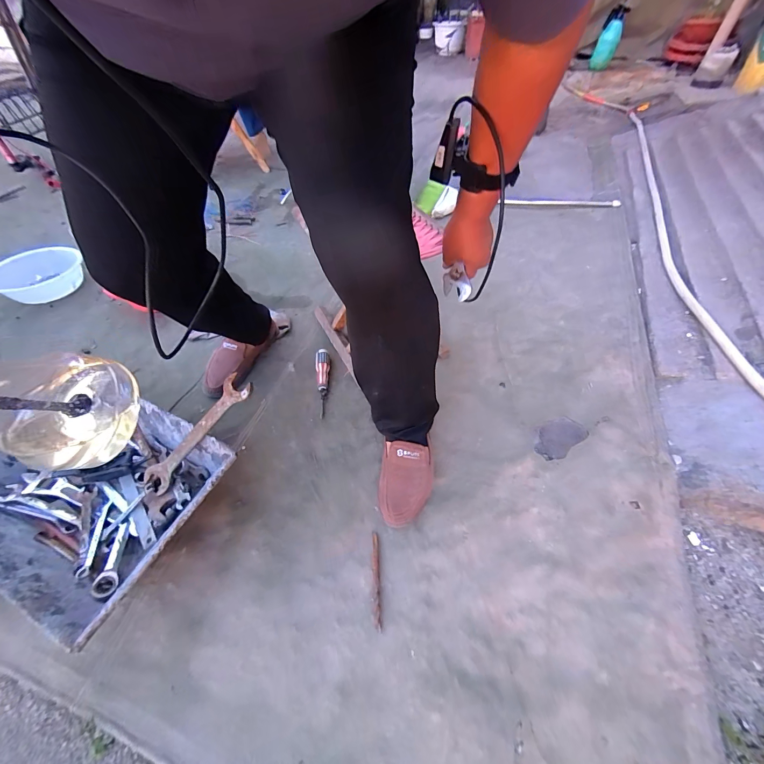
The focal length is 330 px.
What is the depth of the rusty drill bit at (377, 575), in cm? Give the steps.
Edges: (375, 531), (377, 630)
Real span across the view ≈ 16.4 cm
Span in pixels = √((377 − 375)² + (630 − 531)²) = 99 px
Depth = focal length × real span / span in pixels = 330 × 16.4 / 99 = 54.7 cm
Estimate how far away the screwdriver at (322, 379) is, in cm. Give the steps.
Edges: (323, 348), (323, 418)
Real span across the view ≈ 16.9 cm
Span in pixels = 418 − 348 = 70 px
Depth = focal length × real span / span in pixels = 330 × 16.9 / 70 = 79.7 cm
